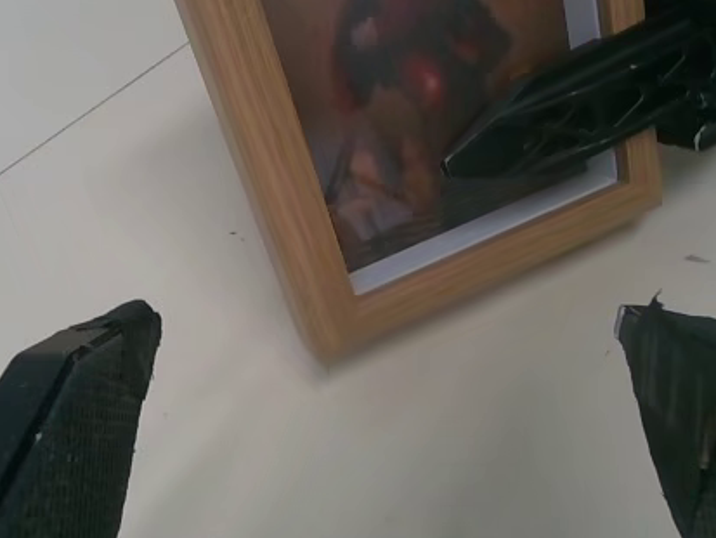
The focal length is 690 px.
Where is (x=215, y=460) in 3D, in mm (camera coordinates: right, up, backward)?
(-38, -51, -179)

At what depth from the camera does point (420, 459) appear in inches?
6.76

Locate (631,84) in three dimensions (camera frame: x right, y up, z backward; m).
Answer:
(0.070, 0.048, -0.178)

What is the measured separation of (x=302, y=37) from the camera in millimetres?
162

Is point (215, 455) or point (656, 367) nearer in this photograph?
point (656, 367)

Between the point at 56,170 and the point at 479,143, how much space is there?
173 millimetres

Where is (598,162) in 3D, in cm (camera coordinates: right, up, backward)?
(6.9, 3.0, -19.8)

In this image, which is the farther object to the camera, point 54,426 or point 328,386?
point 328,386

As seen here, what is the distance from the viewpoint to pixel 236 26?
14.9cm

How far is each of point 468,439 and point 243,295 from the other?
8.3cm

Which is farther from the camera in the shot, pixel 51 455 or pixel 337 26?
pixel 337 26

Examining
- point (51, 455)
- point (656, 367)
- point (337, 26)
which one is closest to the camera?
point (51, 455)

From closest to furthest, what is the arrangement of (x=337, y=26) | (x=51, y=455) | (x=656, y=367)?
(x=51, y=455) → (x=656, y=367) → (x=337, y=26)

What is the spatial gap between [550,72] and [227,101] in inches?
3.25

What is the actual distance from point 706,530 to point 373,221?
119mm

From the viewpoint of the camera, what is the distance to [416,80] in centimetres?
17.5

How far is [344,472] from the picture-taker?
0.566ft

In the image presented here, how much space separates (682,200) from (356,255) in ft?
0.34

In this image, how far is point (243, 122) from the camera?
0.512ft

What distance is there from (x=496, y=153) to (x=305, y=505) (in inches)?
4.02

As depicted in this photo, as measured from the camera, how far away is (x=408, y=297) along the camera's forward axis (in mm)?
187

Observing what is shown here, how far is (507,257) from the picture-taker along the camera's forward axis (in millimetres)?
194

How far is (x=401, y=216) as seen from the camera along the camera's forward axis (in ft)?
0.61
